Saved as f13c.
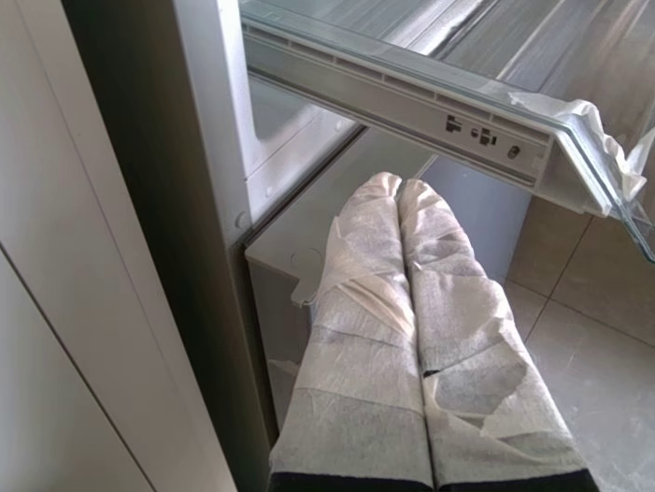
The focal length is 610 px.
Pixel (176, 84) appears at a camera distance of 0.3 m.
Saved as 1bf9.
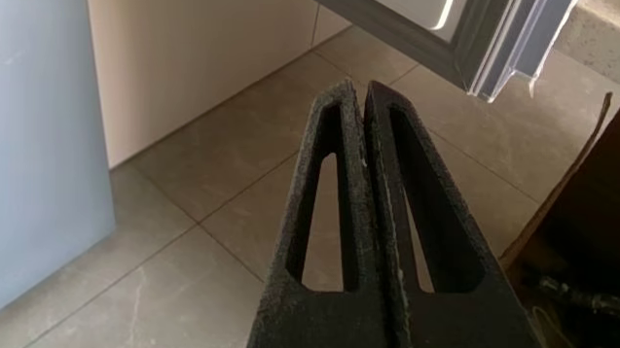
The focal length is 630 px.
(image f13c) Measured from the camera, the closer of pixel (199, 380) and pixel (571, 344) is pixel (199, 380).
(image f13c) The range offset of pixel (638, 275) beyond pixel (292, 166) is 0.9 m.
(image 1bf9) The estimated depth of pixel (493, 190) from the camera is 1.4 m.
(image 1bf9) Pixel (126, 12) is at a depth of 1.0 m.
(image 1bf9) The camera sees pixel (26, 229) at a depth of 1.0 m.
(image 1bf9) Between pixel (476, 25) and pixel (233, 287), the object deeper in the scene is pixel (233, 287).
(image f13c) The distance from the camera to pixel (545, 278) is 1.3 m.
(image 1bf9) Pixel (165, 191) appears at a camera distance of 1.3 m.
